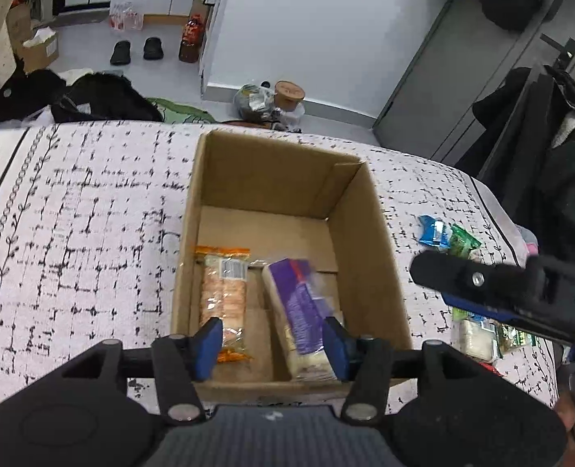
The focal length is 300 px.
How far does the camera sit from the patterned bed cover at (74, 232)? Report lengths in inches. about 9.9 in
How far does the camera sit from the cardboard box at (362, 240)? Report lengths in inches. about 10.7 in
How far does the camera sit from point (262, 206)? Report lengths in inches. about 12.8 in
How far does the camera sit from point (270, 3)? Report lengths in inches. about 37.6 in
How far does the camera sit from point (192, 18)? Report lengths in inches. about 50.3 in
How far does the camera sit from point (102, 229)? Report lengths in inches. about 10.4 in
